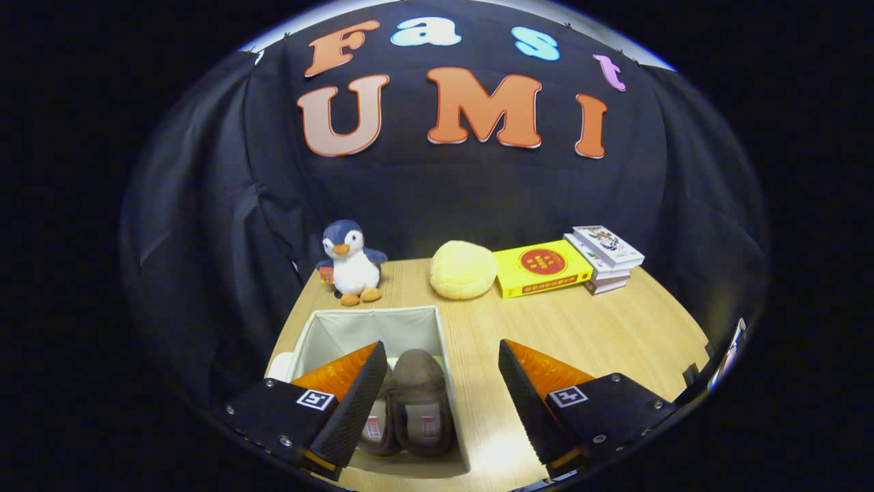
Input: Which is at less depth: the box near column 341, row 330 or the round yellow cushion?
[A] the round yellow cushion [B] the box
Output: [B] the box
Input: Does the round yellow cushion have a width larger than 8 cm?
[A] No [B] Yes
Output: [B] Yes
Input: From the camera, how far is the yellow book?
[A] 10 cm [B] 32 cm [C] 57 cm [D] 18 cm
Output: [C] 57 cm
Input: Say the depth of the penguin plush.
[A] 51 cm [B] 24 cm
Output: [A] 51 cm
